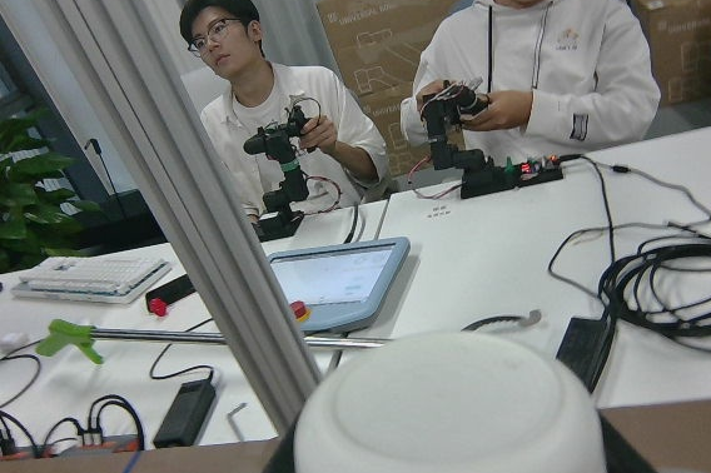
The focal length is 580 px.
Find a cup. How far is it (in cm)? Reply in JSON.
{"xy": [450, 434], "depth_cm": 11.6}
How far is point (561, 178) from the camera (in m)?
1.091
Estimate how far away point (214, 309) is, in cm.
50.9
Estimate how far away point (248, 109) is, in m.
1.534
